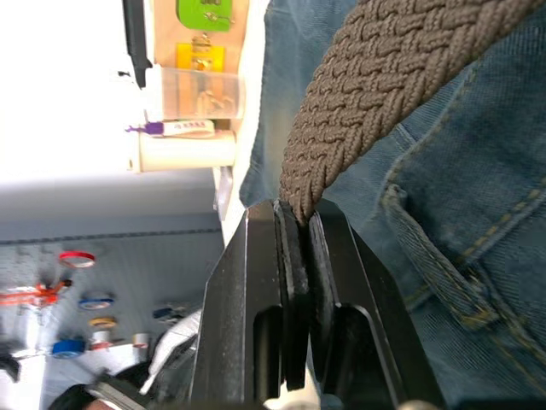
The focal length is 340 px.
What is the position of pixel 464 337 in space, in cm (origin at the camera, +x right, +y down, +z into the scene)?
(7.4, 5.2, 12.5)

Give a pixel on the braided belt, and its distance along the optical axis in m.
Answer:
(384, 94), 0.066 m

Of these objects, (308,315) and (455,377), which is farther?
(455,377)

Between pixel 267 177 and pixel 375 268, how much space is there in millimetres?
340

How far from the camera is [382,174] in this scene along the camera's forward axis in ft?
0.545

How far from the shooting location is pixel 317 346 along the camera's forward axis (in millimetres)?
63

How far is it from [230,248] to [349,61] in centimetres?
4.8

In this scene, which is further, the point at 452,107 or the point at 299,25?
the point at 299,25

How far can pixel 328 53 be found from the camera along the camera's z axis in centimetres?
8.0

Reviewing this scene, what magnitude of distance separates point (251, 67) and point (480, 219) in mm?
401

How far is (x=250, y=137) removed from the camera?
1.575 feet

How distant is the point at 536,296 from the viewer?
10.2 centimetres

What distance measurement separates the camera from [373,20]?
0.070 meters

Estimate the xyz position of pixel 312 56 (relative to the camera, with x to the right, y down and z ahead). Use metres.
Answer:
(0.032, -0.111, 0.254)

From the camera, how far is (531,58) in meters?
0.099

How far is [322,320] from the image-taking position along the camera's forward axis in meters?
0.061

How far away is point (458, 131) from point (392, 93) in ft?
0.237

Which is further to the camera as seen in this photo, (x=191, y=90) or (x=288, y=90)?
(x=191, y=90)
